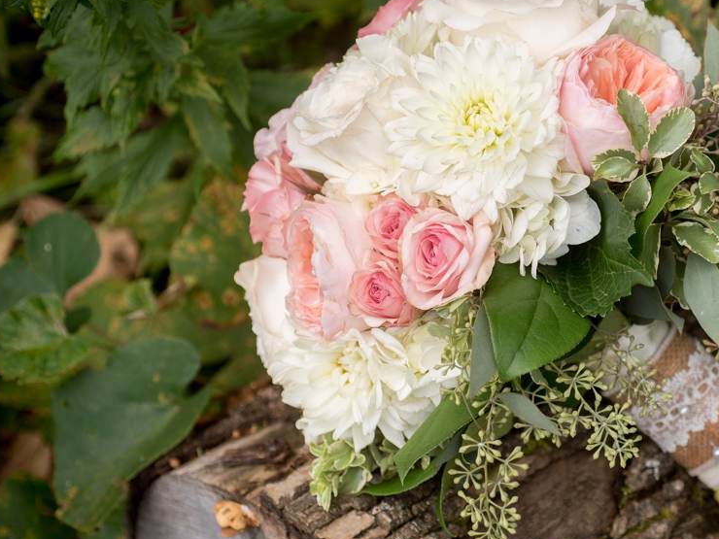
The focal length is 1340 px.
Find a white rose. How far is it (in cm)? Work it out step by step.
Position in the image: (528, 3)
Edge pixels: (423, 3), (611, 11)
Span in pixels = √((611 − 423)² + (11 − 3)²) = 188 px
Real span ≈ 8.9 cm
Distance = focal length × real span / span in pixels = 1340 × 8.9 / 188 = 63.4 cm
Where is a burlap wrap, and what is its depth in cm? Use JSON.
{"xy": [702, 411], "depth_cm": 69.6}
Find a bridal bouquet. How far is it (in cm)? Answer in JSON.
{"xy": [530, 242], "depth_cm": 60.2}
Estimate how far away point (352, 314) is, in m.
0.611
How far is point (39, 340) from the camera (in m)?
0.824
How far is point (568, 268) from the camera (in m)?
0.631
